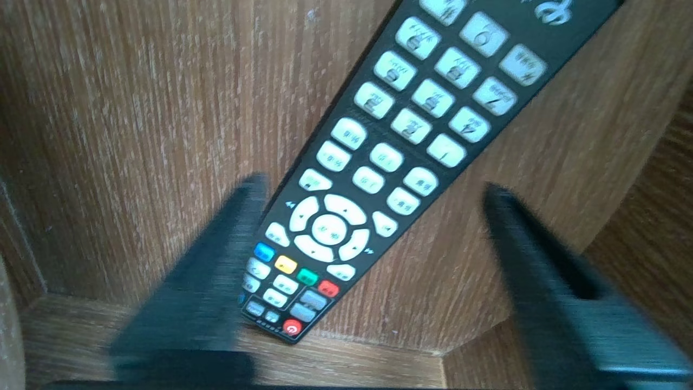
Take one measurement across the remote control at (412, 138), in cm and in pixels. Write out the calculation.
Real size ≈ 4.7 cm
Edge pixels: (348, 77), (454, 178)
Apparent size = √((454 - 348)² + (178 - 77)²) = 146 px
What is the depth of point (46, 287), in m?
0.193
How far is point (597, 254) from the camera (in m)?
0.142
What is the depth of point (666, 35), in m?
0.111
